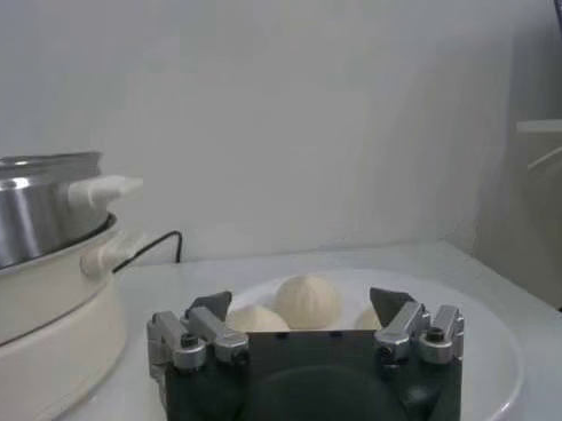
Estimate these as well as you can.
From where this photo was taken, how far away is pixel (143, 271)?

67 cm.

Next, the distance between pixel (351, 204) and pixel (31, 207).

51 cm.

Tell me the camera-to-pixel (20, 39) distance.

62 cm.

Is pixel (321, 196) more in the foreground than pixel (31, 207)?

No.

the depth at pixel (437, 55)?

65 cm.

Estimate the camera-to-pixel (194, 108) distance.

65 cm.

